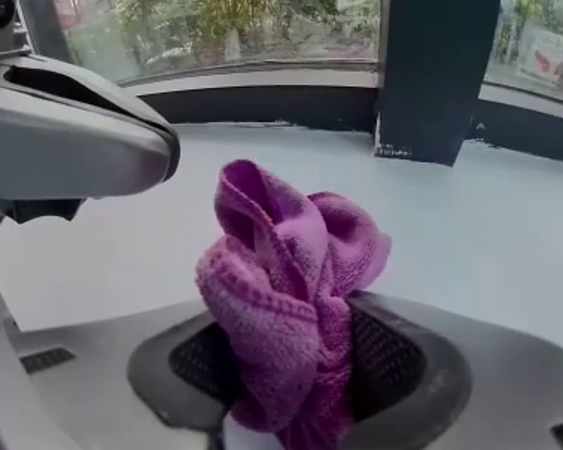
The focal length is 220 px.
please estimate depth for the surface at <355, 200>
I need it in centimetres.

16.1

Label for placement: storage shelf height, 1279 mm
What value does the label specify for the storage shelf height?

1279 mm

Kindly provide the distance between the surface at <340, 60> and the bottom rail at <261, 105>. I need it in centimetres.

11.8

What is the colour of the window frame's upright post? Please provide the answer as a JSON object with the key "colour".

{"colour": "dark grey"}

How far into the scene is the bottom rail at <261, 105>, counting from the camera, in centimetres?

22.3

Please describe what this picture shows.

The picture shows a crumpled purple cloth held between the black-padded jaws of a gripper above a pale surface, with dark-framed windows and greenery in the background.

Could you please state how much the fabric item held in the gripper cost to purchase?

The purchase price of the fabric item cannot be determined from the photo.

